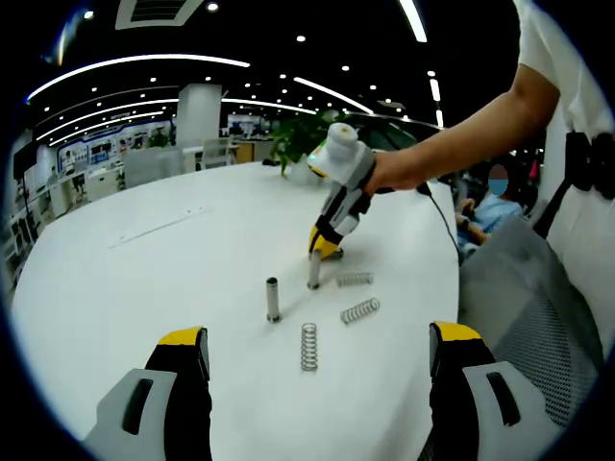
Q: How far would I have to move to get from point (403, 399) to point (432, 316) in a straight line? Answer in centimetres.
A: Roughly 13.6 cm
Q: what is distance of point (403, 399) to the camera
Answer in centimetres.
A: Roughly 13.5 cm
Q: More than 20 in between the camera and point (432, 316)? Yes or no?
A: No
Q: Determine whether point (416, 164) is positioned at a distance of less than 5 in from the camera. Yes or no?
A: No
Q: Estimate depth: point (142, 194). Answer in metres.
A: Roughly 0.583 m
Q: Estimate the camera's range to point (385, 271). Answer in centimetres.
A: Roughly 32.6 cm
